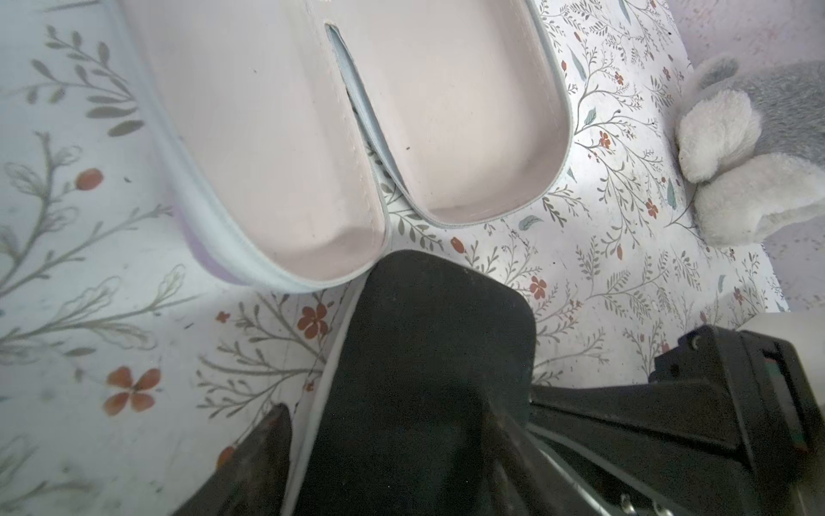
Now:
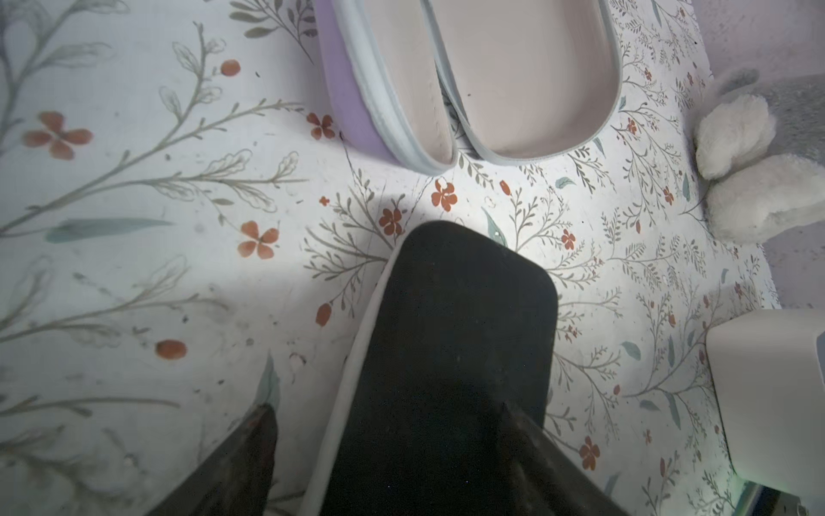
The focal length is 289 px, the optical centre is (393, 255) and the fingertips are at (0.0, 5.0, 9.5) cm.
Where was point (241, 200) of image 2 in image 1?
[106, 344]
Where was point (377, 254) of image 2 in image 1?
[296, 366]
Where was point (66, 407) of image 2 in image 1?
out of view
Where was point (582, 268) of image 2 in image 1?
[557, 316]
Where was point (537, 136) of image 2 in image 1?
[489, 186]
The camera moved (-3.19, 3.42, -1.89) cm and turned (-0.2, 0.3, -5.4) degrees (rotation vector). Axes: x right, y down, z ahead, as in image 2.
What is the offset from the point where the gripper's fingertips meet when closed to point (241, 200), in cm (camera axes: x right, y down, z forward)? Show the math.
Match in image 1: (106, 344)
Lens distortion: small
With the camera's turn undone = (106, 344) rotated by (0.2, -0.3, 5.4) degrees = (96, 316)
Parallax in x = 96 − 241 = -145 px
Pixels from centre = 96 − 393 = -297 px
Depth = (focal length × move right − pixels from centre × move ahead) / parallax = (289 × (-3.19) − (-297) × (-1.89)) / (-145) = (-921.91 − 561.33) / (-145) = -1483.24 / (-145) = 10.2 cm
Right of the camera ≈ -5.3 cm
Down from the camera ≈ -1.8 cm
From the fingertips = (right, down, depth) − fingertips = (-5.3, -1.8, 10.2) − (0.0, 5.0, 9.5) = (-5.3, -6.8, 0.7) cm
Would the fingertips close on that exact spot? no
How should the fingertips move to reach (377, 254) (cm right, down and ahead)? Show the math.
Match in image 1: (296, 366)
Lens distortion: small
With the camera's turn undone = (296, 366) rotated by (0.2, -0.3, 5.4) degrees = (284, 355)
Parallax in y = 355 − 254 = 101 px
Pixels from centre = 355 − 255 = 100 px
Depth = (focal length × move down − pixels from centre × move ahead) / parallax = (289 × 3.42 − 100 × (-1.89)) / 101 = (988.38 − (-189)) / 101 = 1177.38 / 101 = 11.7 cm
Right of the camera = (x − centre x) × depth / focal length = (377 − 393) × 11.7 / 289 = -0.6 cm
Down from the camera = (y − centre y) × depth / focal length = (254 − 255) × 11.7 / 289 = 0.0 cm
From the fingertips = (right, down, depth) − fingertips = (-0.6, 0.0, 11.7) − (0.0, 5.0, 9.5) = (-0.6, -5.0, 2.2) cm
Would the fingertips close on that exact spot? no
